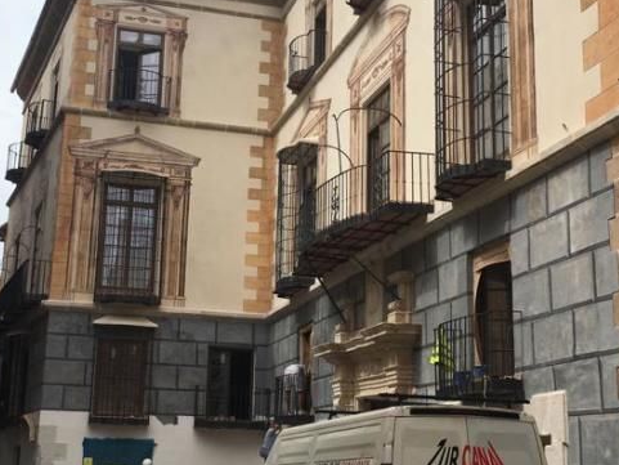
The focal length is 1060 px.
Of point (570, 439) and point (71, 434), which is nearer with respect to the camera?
point (570, 439)

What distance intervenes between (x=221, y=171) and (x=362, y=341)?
971cm

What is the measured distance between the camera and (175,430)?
2442 centimetres

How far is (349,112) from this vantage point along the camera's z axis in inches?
814

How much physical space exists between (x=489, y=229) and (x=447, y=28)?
11.4 feet

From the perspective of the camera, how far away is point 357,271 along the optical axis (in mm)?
19181

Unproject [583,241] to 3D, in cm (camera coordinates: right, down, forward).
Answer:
(308, 10, 1213)

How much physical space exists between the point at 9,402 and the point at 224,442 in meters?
6.32

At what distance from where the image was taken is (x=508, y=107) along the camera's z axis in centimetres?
1455

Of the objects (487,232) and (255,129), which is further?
(255,129)

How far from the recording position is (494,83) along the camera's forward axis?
15.0 m

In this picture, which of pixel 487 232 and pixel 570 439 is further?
pixel 487 232

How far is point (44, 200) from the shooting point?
1055 inches

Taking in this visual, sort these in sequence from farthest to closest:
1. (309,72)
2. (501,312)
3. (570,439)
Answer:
(309,72) > (501,312) > (570,439)

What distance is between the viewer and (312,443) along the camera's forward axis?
11.6m

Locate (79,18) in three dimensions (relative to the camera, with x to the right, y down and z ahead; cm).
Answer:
(-567, -526, 2585)

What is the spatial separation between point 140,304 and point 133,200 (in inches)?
102

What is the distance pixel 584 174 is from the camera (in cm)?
1226

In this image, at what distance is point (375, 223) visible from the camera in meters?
17.0

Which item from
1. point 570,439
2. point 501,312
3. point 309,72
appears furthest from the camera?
point 309,72

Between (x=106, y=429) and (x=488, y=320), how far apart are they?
1219cm

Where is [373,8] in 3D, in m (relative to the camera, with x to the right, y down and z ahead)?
(1.19, -4.16, 19.74)

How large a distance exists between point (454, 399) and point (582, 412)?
7.81ft
